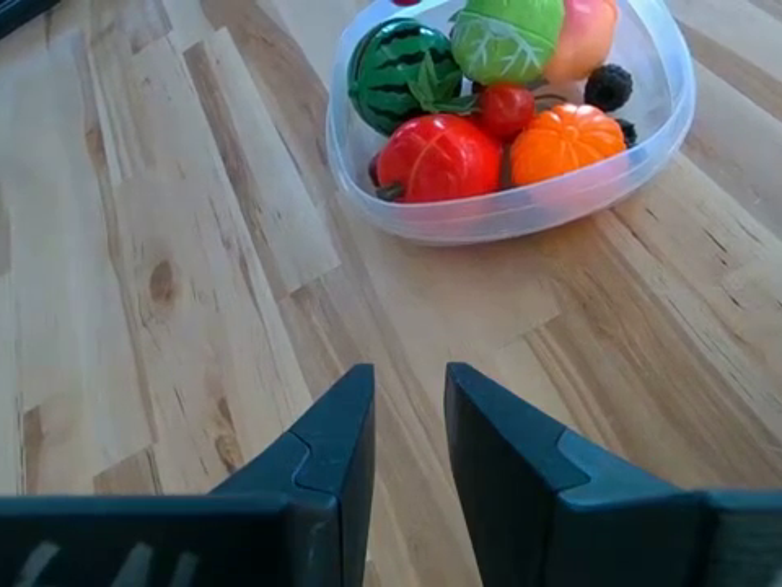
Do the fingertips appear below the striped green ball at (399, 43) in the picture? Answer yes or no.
Yes.
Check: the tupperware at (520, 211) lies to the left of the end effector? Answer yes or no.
No.
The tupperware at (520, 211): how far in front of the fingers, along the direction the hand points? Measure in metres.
0.153 m.
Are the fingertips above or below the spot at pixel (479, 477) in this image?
Above.
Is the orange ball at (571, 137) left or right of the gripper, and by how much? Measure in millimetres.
Right 90 mm.
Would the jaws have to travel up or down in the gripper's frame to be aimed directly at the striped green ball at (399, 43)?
Up.
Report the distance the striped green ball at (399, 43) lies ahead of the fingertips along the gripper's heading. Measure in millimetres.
216 mm.
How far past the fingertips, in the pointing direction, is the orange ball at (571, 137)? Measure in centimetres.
17.0 cm.
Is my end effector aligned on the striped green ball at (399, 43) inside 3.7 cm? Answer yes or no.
No.
